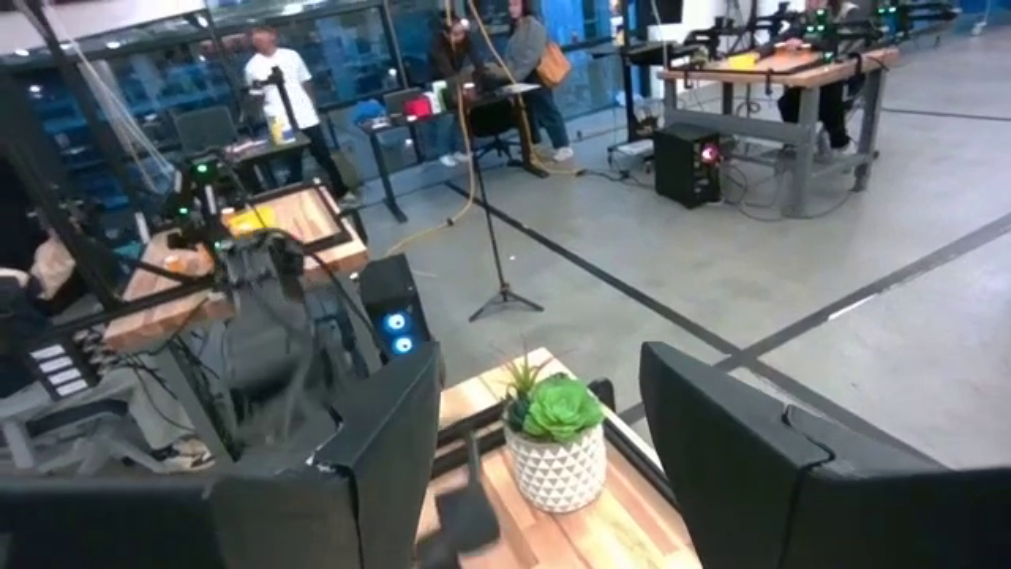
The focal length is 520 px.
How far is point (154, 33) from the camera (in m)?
4.563
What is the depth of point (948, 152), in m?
3.680
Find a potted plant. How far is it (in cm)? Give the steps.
Pixel: (553, 416)
Edge pixels: (550, 376), (560, 512)
Size in the image = √((560 - 550)² + (512 - 376)²) = 136 px
Real size ≈ 18.2 cm
Depth = focal length · real size / size in the image = 520 · 18.2 / 136 = 69.6 cm
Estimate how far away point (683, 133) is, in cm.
357.7
